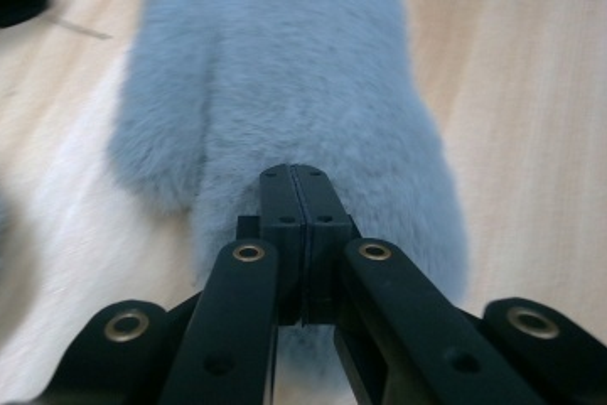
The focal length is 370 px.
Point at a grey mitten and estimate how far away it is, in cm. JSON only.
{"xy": [268, 85], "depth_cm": 12.2}
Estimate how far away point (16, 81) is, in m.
0.133
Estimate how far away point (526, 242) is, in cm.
13.2
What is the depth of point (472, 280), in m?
0.121
